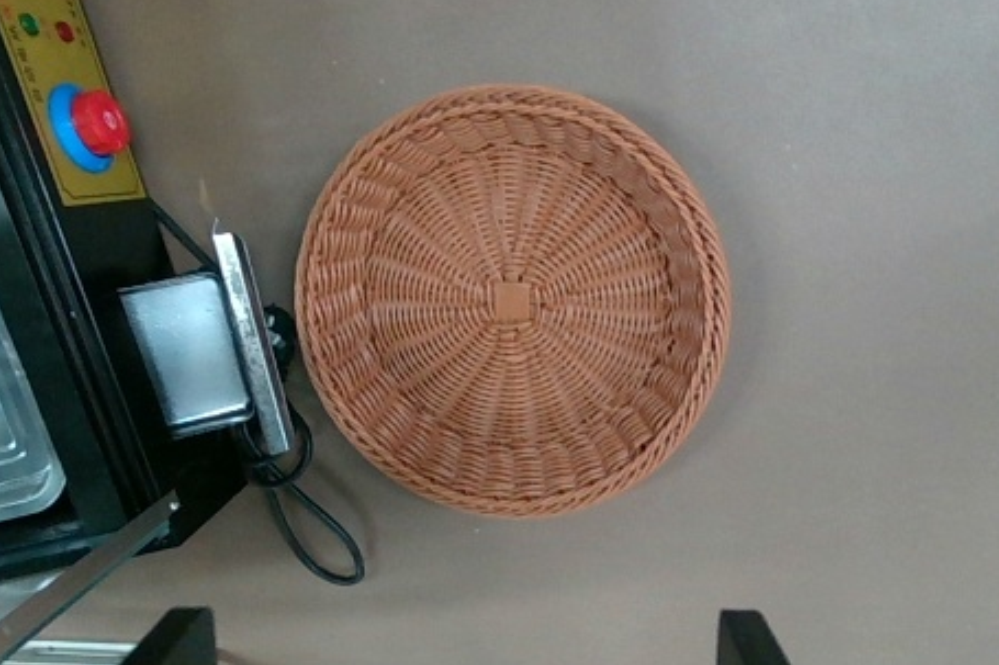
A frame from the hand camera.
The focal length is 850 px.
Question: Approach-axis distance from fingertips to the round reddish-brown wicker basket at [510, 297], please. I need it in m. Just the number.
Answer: 0.444

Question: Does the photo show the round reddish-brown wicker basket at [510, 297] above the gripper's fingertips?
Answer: yes

